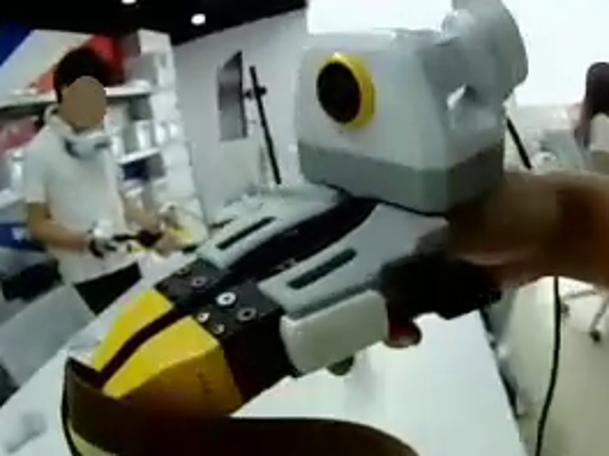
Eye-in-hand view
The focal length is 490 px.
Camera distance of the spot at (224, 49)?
approx. 544.5cm
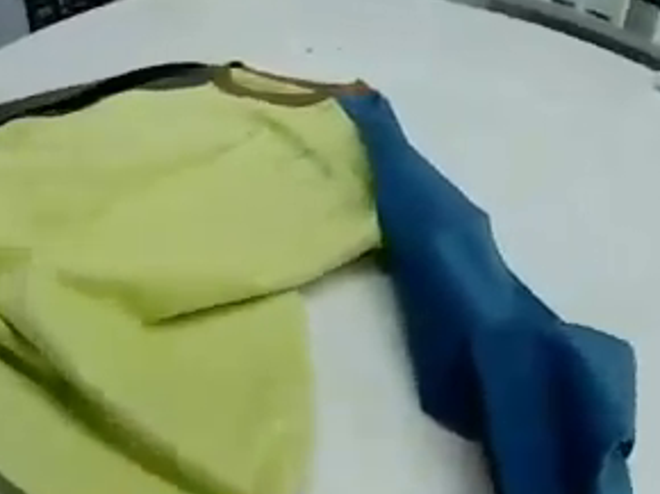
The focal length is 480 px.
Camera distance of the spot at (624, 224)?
approx. 30.4cm
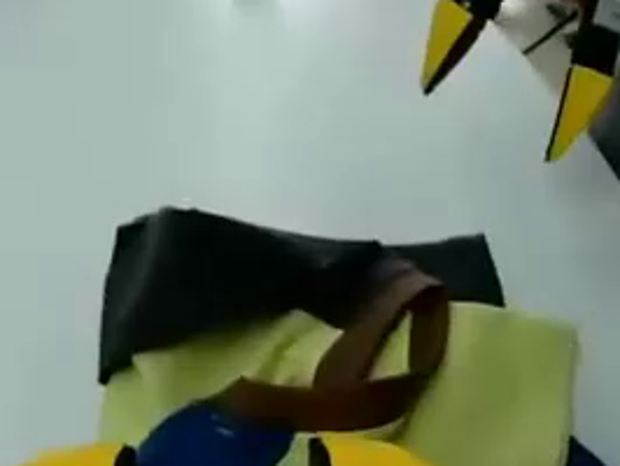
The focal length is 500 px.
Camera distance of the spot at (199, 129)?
approx. 37.9cm
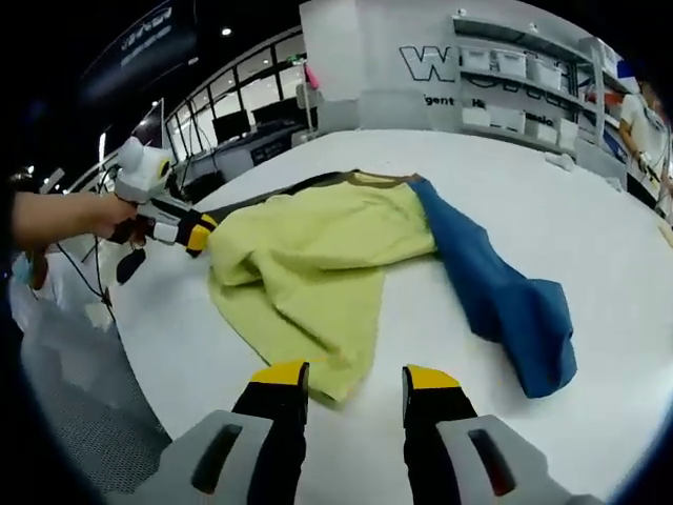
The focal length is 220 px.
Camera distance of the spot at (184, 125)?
approx. 354.8cm
